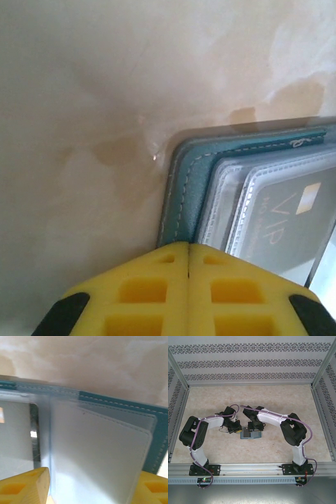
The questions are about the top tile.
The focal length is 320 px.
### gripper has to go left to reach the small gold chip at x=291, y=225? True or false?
false

